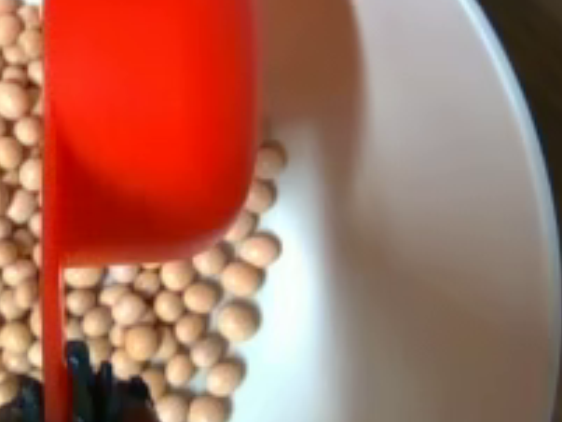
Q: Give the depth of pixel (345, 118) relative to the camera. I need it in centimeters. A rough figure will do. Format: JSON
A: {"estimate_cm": 17}
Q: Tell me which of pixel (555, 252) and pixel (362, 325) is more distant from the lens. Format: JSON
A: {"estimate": "pixel (362, 325)"}
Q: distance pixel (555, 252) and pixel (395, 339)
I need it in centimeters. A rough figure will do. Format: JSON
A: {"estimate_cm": 4}
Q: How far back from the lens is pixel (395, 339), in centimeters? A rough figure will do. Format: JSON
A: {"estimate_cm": 17}
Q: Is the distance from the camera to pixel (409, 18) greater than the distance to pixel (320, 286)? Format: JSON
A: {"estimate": false}
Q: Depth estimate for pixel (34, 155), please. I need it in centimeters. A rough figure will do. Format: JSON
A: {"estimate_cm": 18}
